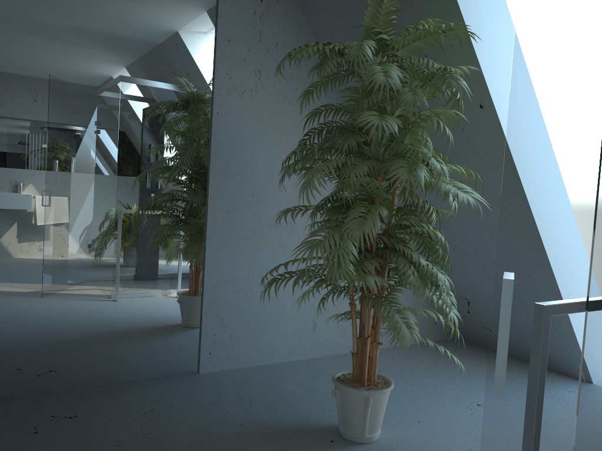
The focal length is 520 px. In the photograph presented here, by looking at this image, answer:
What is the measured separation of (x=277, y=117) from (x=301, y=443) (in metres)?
1.89

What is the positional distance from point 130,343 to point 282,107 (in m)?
1.66

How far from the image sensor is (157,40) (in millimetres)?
2822

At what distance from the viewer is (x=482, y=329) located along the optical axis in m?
3.93

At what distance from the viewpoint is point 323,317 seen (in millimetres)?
3549

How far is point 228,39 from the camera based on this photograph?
119 inches

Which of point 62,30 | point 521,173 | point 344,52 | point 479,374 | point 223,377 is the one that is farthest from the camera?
point 479,374

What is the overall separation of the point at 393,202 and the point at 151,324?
5.05ft

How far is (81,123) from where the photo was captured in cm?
265

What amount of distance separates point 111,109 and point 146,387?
4.92 ft

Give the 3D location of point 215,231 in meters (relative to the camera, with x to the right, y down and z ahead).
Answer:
(-0.50, 0.03, 3.08)

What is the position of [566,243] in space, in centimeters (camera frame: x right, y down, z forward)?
(34, 2, 67)

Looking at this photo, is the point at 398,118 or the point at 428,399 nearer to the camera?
the point at 398,118

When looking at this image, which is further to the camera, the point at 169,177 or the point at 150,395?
the point at 169,177

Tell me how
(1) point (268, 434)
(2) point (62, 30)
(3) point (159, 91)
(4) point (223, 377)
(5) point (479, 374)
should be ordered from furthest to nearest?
(5) point (479, 374), (4) point (223, 377), (3) point (159, 91), (2) point (62, 30), (1) point (268, 434)

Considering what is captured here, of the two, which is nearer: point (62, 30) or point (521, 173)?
point (521, 173)

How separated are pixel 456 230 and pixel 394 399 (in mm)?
1202

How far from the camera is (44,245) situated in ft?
8.54

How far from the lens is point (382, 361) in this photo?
3.55m

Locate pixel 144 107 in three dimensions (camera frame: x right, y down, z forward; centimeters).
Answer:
(-85, -64, 281)

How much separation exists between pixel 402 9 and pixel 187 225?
1.65 meters

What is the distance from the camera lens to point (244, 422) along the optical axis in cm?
248

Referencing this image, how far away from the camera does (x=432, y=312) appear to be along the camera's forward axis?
2.38m
